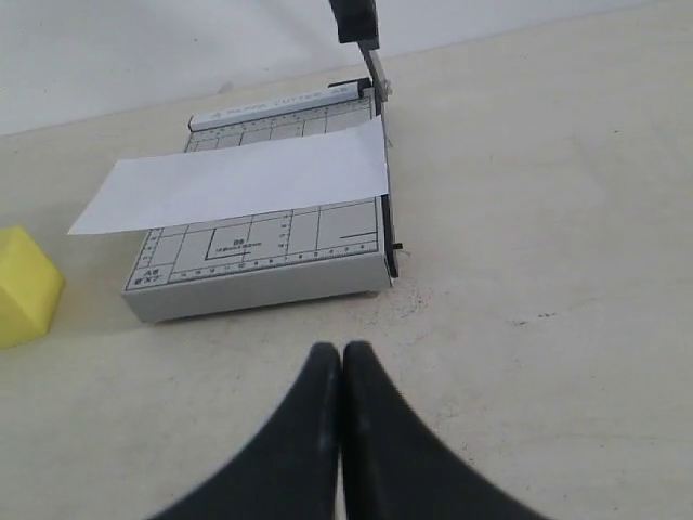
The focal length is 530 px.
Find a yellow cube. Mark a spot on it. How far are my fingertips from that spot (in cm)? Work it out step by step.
Where the fingertips would meet: pixel (342, 378), depth ≈ 12.0 cm
Yellow cube: pixel (33, 282), depth ≈ 40.1 cm
Forward = object depth - fingertip depth = 40.1 - 12.0 = 28.1 cm
Right of the fingertips ≈ -23.2 cm
Down from the fingertips ≈ 0.2 cm
Straight-line distance = √(forward² + right² + down²) = √(28.1² + (-23.2)² + 0.2²) = 36.4 cm
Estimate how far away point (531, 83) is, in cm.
49.1
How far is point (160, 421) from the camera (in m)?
0.317
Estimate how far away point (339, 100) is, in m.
0.475
